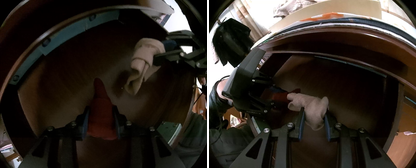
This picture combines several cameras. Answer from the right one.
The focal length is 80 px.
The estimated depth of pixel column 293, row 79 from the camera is 228 mm.
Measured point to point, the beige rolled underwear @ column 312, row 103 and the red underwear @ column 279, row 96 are 93 mm apart.
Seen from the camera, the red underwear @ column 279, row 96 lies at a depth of 167 mm.
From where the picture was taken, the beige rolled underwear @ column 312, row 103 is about 111 mm away.
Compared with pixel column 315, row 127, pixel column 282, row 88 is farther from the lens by 128 mm.
